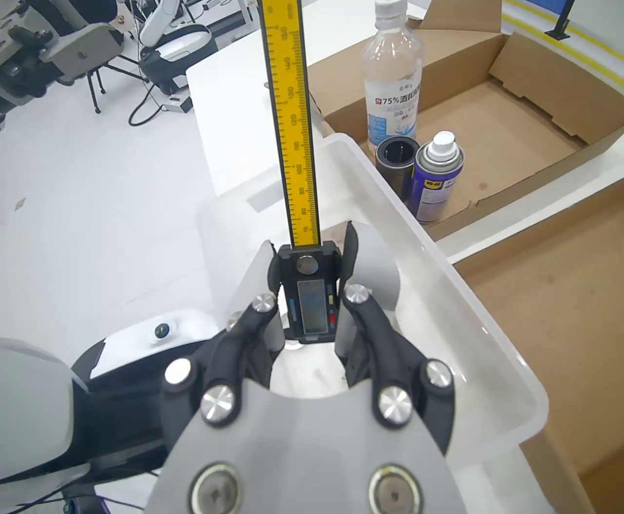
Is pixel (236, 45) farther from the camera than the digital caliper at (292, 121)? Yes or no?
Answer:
Yes
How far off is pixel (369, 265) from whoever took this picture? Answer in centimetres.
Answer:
9.8 cm
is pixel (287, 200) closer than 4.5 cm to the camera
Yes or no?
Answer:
No
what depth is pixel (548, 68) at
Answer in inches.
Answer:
11.0 in
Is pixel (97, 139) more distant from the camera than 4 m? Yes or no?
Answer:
No
